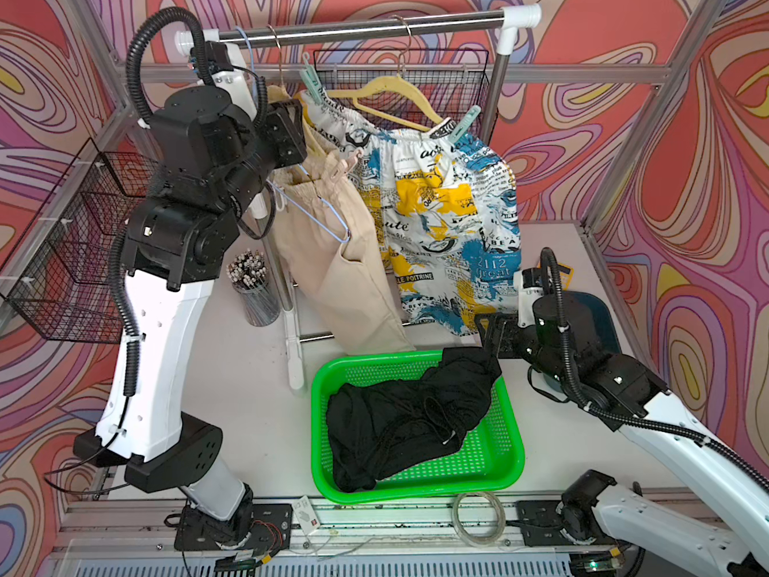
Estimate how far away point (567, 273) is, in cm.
109.8
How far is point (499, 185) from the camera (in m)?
0.632
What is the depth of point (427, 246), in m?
0.796
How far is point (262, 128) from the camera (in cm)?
47.3
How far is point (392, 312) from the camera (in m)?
0.722
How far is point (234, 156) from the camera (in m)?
0.397
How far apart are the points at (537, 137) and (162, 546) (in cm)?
116.6
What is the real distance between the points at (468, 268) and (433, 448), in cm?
34.9
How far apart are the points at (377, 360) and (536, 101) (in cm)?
70.1
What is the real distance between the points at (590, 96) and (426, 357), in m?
0.708
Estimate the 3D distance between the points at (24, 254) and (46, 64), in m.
0.337
